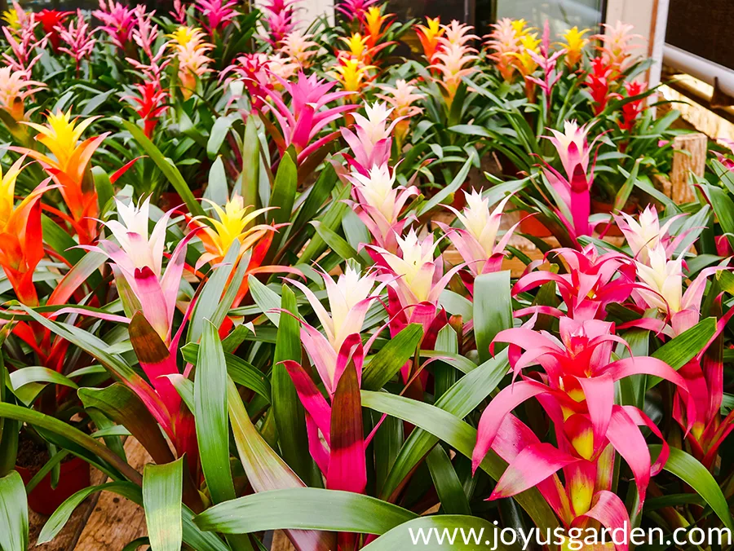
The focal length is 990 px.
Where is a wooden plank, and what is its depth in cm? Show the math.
Position in the image: (687, 165)
Opposite edges: (678, 204), (694, 134)
Size in pixels = √((694 - 678)² + (204 - 134)²) = 72 px
Physical size ≈ 16.9 cm
Distance from the camera = focal length × physical size / size in pixels = 990 × 16.9 / 72 = 232.4 cm
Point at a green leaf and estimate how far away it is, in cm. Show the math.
Position in the image: (303, 513)
Opposite edges: (194, 519), (413, 513)
Size in pixels = √((413 - 194)² + (519 - 513)²) = 219 px
Physical size ≈ 22.5 cm
Distance from the camera = focal length × physical size / size in pixels = 990 × 22.5 / 219 = 101.7 cm
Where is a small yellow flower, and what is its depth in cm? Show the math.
Position in the image: (229, 229)
Opposite edges: (196, 262), (267, 209)
Size in pixels = √((267 - 196)² + (262 - 209)²) = 89 px
Physical size ≈ 12.2 cm
Distance from the camera = focal length × physical size / size in pixels = 990 × 12.2 / 89 = 135.7 cm
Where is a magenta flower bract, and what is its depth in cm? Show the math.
Position in the image: (304, 114)
Opposite edges: (280, 154), (323, 81)
Size in pixels = √((323 - 280)² + (154 - 81)²) = 85 px
Physical size ≈ 14.4 cm
Distance from the camera = focal length × physical size / size in pixels = 990 × 14.4 / 85 = 167.7 cm
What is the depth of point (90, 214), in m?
1.537
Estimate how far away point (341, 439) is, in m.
1.067
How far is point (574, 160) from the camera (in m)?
1.496
